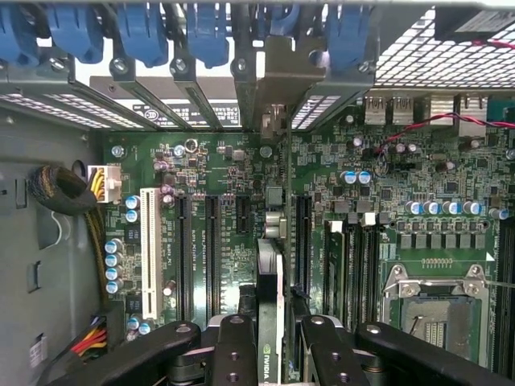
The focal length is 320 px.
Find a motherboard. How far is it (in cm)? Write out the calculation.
Pixel: (389, 236)
Edge pixels: (107, 217), (505, 248)
Apparent size = √((505 - 107)² + (248 - 217)²) = 399 px
Physical size ≈ 27.8 cm
Depth = focal length · physical size / apparent size = 320 · 27.8 / 399 = 22.3 cm
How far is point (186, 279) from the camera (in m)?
0.217
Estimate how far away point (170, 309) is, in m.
0.217
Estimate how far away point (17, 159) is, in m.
0.146
